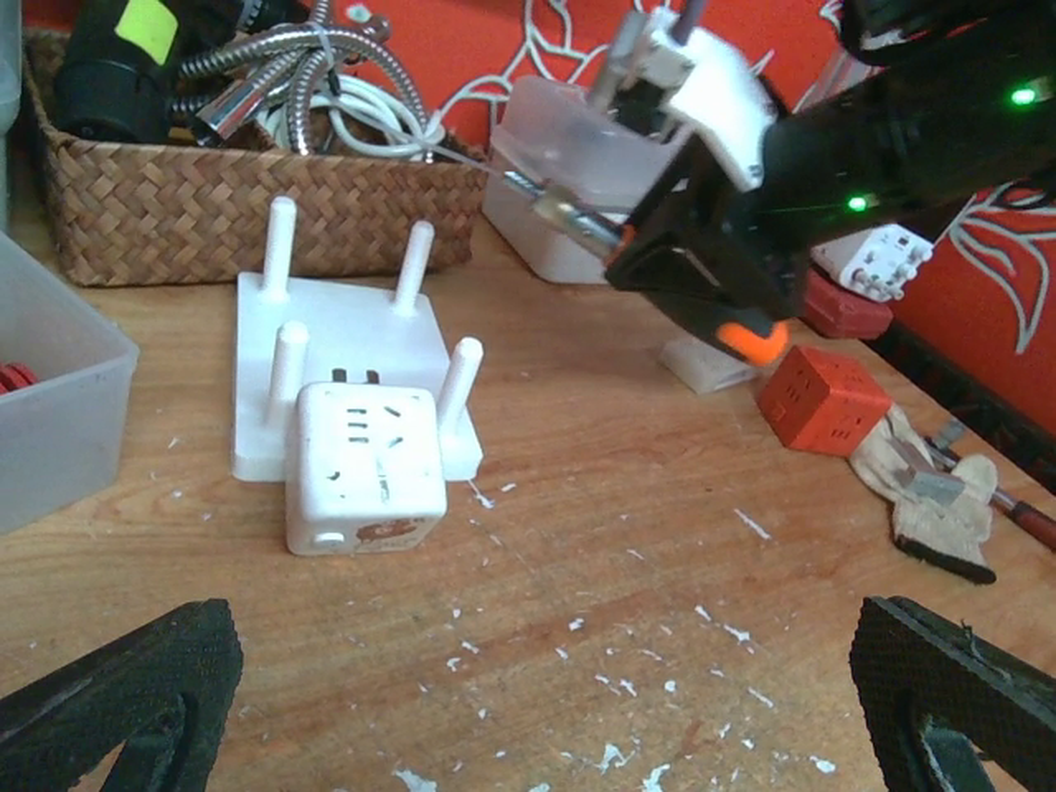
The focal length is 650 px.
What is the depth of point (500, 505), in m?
0.339
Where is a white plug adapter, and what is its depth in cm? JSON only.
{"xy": [365, 466], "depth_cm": 24.7}
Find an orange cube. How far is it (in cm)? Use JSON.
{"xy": [822, 403], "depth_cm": 45.3}
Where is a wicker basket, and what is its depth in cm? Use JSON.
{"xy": [144, 215], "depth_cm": 34.3}
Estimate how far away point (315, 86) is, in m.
0.425
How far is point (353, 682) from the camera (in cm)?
24.2
